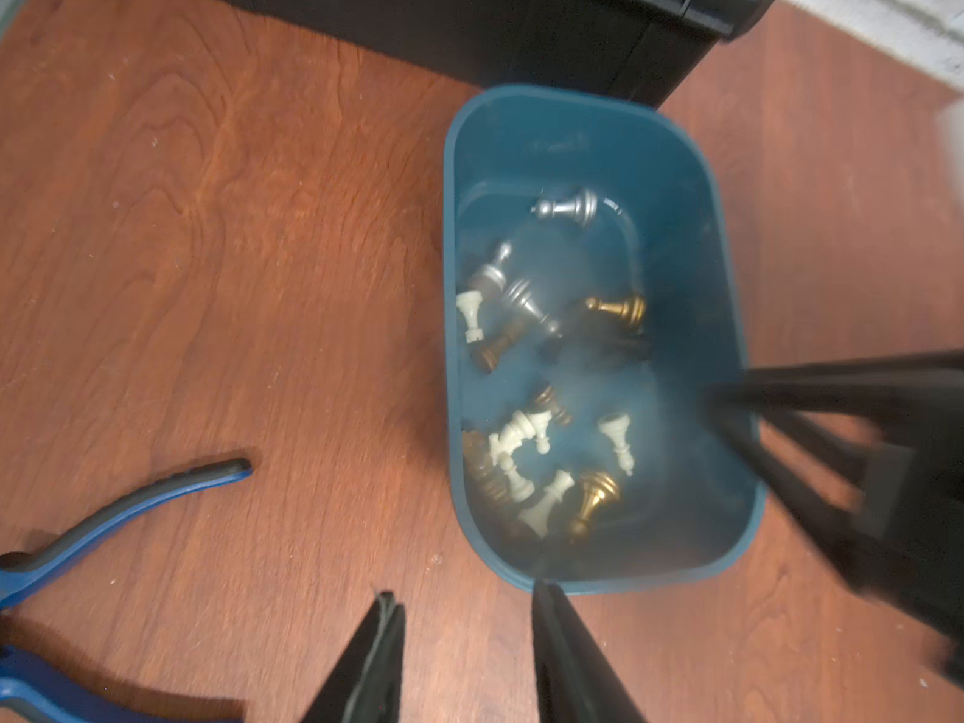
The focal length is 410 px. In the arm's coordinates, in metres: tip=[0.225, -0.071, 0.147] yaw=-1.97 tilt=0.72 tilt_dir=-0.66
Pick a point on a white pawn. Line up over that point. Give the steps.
White pawn: pixel (532, 516)
Going straight down, the gripper lands at: (419, 516)
Error right in the image ≈ 0.063 m
Error up in the image ≈ 0.000 m
Image right, in the arm's axes = (cos(yaw), sin(yaw)) = (cos(-1.97), sin(-1.97)) = (-0.389, -0.921)
Image up, in the arm's axes = (-sin(yaw), cos(yaw)) = (0.921, -0.389)
Move = error right · image right + error up · image up = 0.063 · (-0.389, -0.921) + 0.000 · (0.921, -0.389) = (-0.025, -0.058) m
New position = tip + move = (0.225, -0.071) + (-0.025, -0.058) = (0.200, -0.129) m
Distance to move = √((-0.025)² + (-0.058)²) = 0.063 m
Lined up before the move (within 0.02 m)? 0.063 ≥ 0.02, so no
